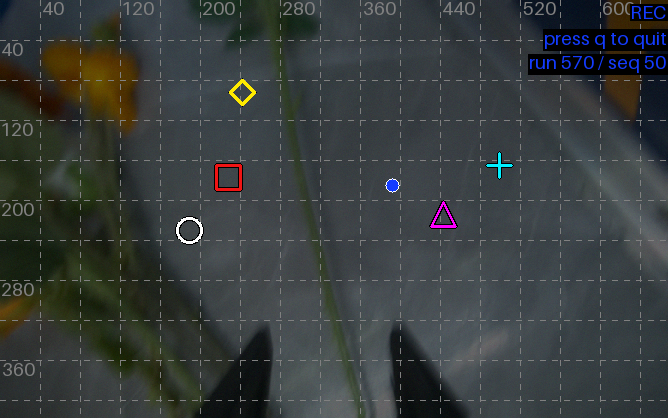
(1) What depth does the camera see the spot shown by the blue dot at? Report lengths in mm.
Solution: 159 millimetres
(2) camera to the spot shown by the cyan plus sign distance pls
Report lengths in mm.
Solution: 145 millimetres
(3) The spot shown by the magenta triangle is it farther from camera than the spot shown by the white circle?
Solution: no
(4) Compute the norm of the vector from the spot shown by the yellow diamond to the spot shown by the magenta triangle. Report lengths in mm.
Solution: 164 millimetres
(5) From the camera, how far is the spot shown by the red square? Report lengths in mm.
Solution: 187 millimetres
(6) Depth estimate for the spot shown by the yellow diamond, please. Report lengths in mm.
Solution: 182 millimetres
